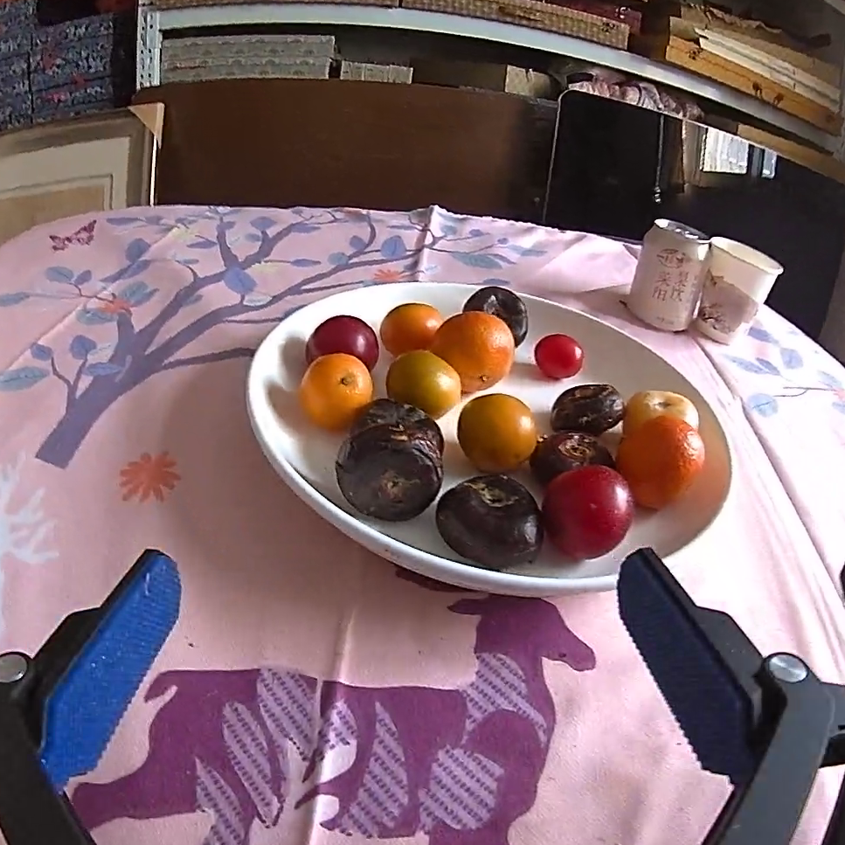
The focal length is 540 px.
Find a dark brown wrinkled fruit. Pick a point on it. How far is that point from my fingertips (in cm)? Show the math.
Where the fingertips would meet: at (396, 546), depth ≈ 13.1 cm
Dark brown wrinkled fruit: at (489, 516), depth ≈ 20.1 cm
Ahead = object depth - fingertip depth = 20.1 - 13.1 = 7.0 cm
Right of the fingertips ≈ 3.6 cm
Down from the fingertips ≈ 0.7 cm
Total distance = √(ahead² + right² + down²) = √(7.0² + 3.6² + 0.7²) = 7.9 cm
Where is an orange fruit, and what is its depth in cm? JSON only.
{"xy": [664, 452], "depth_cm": 21.9}
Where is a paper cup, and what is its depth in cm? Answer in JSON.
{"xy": [742, 274], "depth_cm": 38.6}
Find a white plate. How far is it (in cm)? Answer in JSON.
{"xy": [620, 357], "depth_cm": 33.9}
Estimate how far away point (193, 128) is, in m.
1.01
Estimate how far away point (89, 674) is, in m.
0.07
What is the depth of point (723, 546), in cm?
23.5
